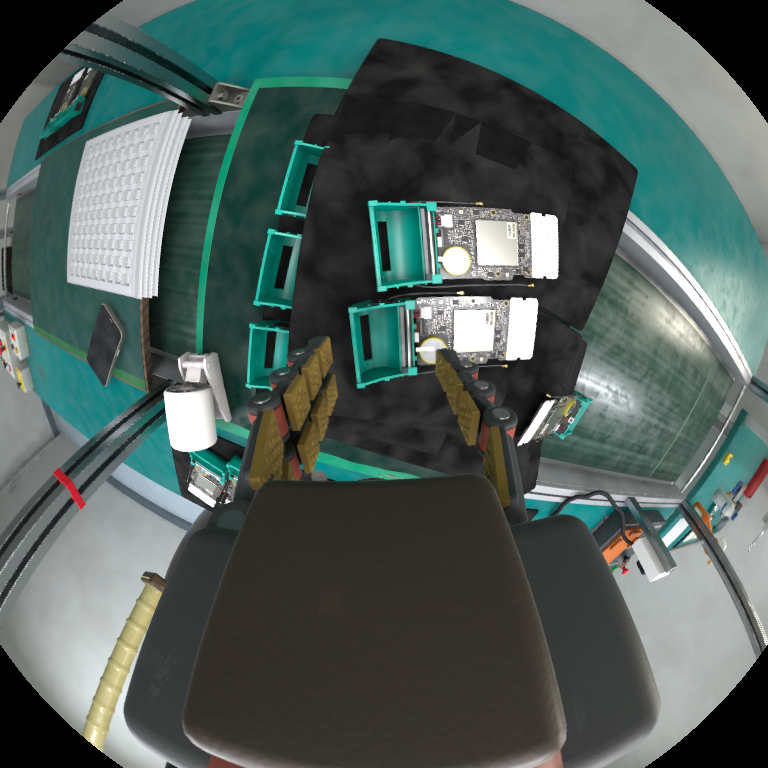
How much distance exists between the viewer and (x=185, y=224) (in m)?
0.282

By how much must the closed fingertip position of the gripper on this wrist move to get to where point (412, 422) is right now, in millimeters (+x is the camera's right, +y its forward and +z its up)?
(30, 128, -46)

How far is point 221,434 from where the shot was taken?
0.370m

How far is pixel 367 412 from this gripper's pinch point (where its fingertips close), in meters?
0.128

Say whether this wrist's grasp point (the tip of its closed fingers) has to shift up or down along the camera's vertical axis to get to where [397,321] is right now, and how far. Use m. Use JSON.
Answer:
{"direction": "up", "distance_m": 0.047}

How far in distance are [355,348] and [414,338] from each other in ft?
0.176

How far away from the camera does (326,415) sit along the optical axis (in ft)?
0.532

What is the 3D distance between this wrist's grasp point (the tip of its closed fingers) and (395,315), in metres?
0.080

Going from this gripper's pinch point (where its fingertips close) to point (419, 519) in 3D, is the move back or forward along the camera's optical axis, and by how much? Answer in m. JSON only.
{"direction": "back", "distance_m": 0.142}

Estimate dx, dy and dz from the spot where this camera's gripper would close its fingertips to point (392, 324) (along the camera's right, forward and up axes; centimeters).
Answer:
(0.7, 6.7, 4.6)

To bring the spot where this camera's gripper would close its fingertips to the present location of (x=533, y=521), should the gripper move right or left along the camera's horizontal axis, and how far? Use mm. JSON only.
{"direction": "right", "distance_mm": 30}

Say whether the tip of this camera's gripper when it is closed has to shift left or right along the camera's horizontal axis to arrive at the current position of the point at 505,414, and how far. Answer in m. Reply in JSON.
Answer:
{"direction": "right", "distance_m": 0.049}

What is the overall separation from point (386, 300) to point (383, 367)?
63mm

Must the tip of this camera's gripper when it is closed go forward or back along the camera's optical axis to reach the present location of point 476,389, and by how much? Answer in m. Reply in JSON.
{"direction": "back", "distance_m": 0.042}

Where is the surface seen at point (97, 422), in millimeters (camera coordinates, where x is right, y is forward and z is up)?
(-664, 399, -89)

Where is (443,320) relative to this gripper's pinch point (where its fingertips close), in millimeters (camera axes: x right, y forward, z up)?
(53, 74, 52)

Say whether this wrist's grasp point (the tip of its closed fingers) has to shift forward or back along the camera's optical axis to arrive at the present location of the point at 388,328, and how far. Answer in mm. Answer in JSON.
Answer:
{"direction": "forward", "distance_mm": 72}

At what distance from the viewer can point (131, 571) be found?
117.7 centimetres

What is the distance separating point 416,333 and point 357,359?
0.055 m

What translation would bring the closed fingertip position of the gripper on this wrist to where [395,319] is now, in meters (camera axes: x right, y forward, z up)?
(0.009, 0.062, 0.050)
